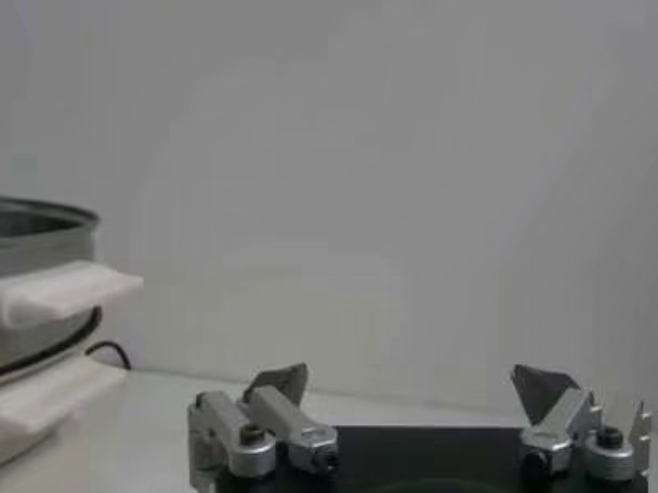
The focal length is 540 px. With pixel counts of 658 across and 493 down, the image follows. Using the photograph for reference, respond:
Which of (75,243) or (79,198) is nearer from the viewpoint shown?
(75,243)

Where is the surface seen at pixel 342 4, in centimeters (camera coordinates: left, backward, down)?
(-1.6, -58.8, -26.3)

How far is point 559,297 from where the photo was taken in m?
0.587

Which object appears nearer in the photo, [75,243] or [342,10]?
[75,243]

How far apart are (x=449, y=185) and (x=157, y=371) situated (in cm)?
42.7

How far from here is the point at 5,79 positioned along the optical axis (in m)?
0.680

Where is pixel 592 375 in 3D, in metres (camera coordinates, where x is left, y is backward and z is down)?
(-0.306, -0.595, 0.149)

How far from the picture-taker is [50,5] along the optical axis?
2.153ft

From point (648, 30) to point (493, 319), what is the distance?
1.142ft

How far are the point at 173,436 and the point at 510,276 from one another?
1.284 ft

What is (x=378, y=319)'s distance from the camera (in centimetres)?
63.3

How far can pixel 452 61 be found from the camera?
57.1 cm

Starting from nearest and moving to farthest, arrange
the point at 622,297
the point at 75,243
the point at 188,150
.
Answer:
the point at 75,243
the point at 622,297
the point at 188,150

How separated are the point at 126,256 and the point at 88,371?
35.4 centimetres

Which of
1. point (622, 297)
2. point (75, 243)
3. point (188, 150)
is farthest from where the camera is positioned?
point (188, 150)

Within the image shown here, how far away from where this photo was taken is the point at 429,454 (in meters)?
0.150

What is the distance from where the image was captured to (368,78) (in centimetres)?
59.3

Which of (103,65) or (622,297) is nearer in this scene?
(622,297)

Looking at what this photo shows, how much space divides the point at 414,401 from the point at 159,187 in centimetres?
39.6

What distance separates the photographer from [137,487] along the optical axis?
466 mm

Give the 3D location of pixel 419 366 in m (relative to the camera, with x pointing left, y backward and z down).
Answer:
(-0.109, -0.633, 0.143)

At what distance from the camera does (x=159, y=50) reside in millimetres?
637

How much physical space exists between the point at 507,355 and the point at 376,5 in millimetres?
418
